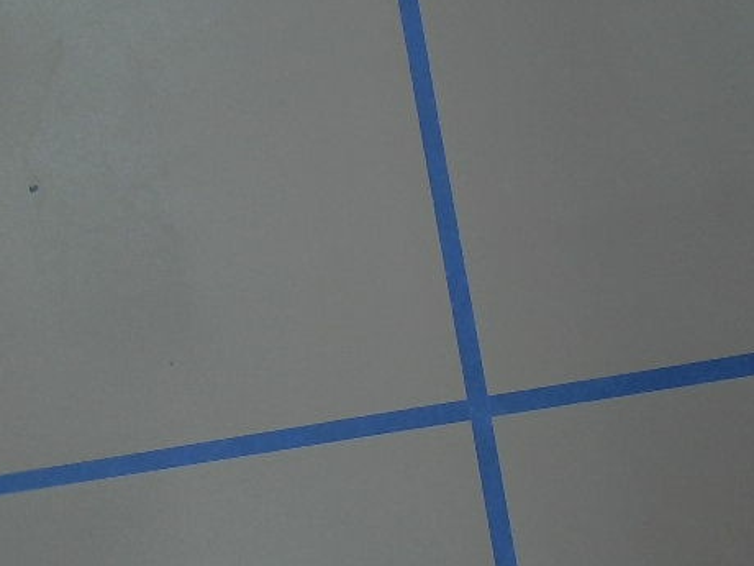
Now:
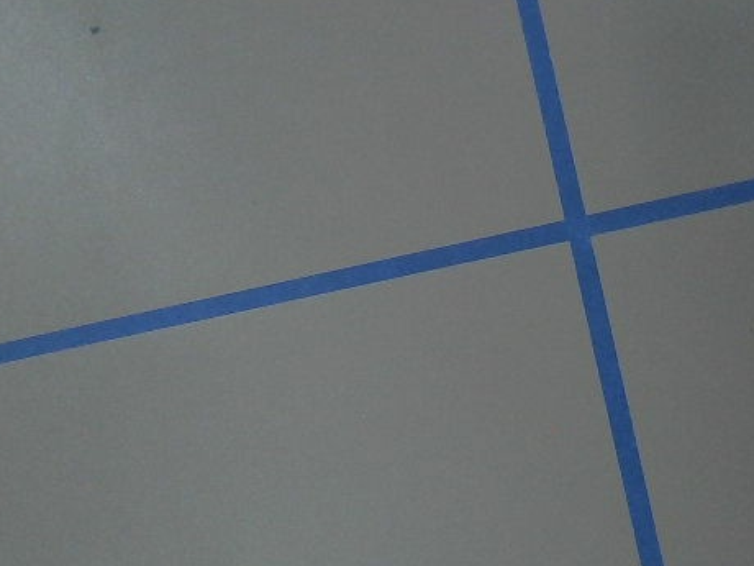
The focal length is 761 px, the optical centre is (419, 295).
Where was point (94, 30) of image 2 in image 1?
[32, 188]
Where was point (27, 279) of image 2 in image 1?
out of view
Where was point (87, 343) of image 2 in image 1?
[9, 489]
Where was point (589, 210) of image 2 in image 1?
[490, 392]
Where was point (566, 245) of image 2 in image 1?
[467, 423]
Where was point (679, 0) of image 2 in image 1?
[587, 190]
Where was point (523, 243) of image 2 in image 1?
[426, 420]
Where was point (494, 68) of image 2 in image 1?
[406, 246]
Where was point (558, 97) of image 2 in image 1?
[466, 278]
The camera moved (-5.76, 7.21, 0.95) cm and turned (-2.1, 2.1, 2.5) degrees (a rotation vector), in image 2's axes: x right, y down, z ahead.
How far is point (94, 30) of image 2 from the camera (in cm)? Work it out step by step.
Same point in image 1: (32, 188)
Lens distortion: small
Without the rotation = (32, 188) rotated by (2.1, -2.1, -2.5) degrees = (-11, 175)
Disparity in y = 175 − 30 = 145 px
Pixels from centre = 175 − 295 = -120 px
Depth = (focal length × move down − pixels from centre × move ahead) / disparity = (761 × 7.21 − (-120) × 0.95) / 145 = (5486.81 − (-114)) / 145 = 5600.81 / 145 = 38.6 cm
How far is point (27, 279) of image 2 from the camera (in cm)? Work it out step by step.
Same point in image 1: out of view, so can't triangulate
Depth ≈ 38.7 cm
